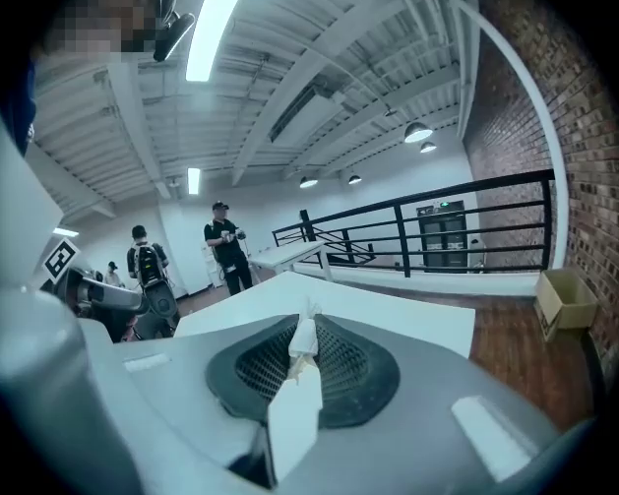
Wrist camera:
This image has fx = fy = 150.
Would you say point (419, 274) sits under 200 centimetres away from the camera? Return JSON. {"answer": true}
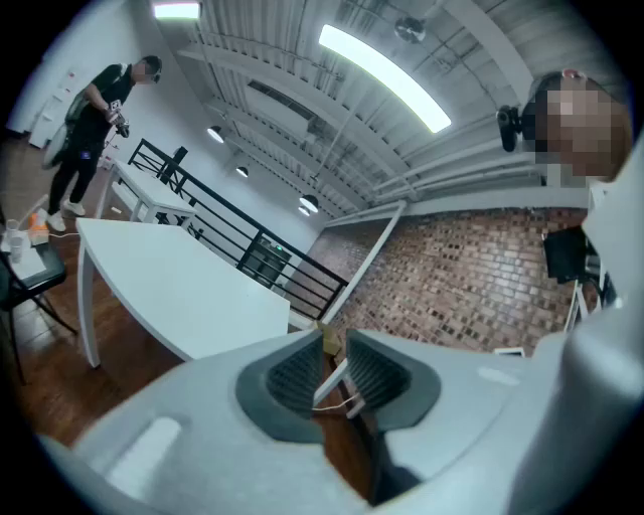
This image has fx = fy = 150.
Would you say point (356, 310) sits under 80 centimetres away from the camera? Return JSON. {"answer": false}
